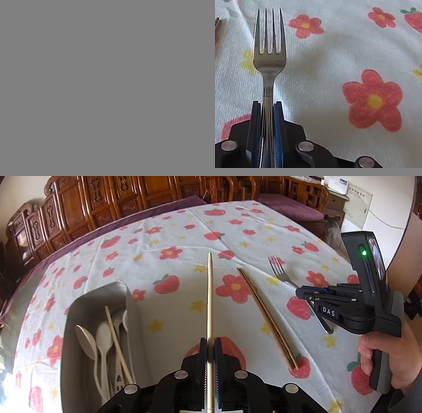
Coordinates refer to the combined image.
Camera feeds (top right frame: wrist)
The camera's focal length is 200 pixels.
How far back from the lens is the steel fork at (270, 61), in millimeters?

About 146 millimeters

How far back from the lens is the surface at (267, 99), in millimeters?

About 130 millimeters

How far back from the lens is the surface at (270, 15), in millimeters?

About 184 millimeters

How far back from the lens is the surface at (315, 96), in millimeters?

About 149 millimeters

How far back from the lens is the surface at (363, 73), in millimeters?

About 167 millimeters

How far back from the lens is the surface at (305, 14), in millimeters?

About 198 millimeters

